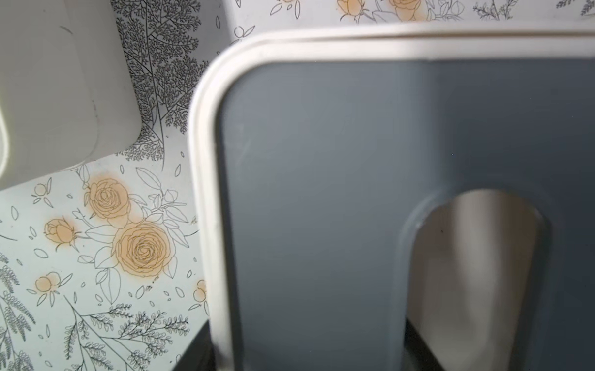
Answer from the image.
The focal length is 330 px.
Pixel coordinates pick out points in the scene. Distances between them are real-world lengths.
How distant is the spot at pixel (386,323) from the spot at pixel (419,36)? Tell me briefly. The distance is about 5.8 centimetres.
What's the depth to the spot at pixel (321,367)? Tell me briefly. Around 8.2 centimetres.
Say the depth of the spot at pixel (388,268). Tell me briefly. Somewhere near 7.3 centimetres.
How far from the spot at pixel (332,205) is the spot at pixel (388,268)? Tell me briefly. It's about 1.8 centimetres.
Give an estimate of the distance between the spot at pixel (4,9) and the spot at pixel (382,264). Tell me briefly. They're about 14.8 centimetres apart.
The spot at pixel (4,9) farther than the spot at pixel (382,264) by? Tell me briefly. Approximately 4.0 centimetres.
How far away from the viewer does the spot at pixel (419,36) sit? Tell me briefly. Close to 5.9 centimetres.
